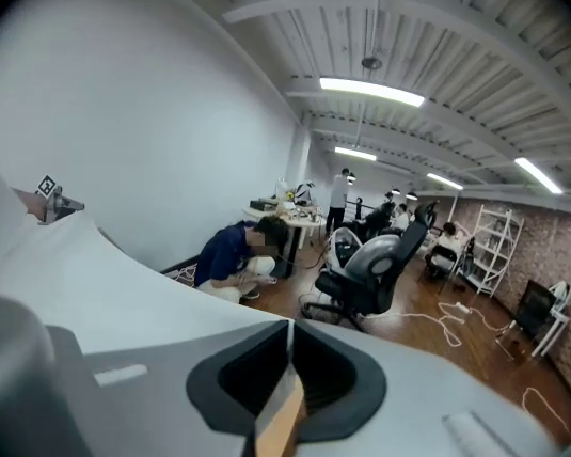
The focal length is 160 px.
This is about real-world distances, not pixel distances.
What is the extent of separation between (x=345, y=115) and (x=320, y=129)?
0.697 metres

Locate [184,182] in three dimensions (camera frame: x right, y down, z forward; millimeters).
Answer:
(-1030, -484, 1477)

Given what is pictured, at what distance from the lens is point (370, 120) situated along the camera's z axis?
3.073m

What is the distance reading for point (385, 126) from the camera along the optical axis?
3.097m

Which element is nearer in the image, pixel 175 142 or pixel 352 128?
pixel 175 142

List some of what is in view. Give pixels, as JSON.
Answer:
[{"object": "cloth", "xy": [88, 279]}]

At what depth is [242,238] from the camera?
1034 millimetres

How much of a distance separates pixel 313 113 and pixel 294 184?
188.9 centimetres

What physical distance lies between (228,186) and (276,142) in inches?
60.16

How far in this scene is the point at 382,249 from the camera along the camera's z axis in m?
0.782

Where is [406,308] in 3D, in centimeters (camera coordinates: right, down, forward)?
(150.5, 97.2, 155.8)

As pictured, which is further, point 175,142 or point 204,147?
point 204,147

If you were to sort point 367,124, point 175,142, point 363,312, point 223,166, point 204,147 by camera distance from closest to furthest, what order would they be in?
point 363,312 → point 175,142 → point 204,147 → point 223,166 → point 367,124

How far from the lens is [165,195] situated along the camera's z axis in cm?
132.3

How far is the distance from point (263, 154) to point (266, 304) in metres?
2.409

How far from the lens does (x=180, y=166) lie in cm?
138.7

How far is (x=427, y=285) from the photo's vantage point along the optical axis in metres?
2.151

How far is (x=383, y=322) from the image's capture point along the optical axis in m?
1.317
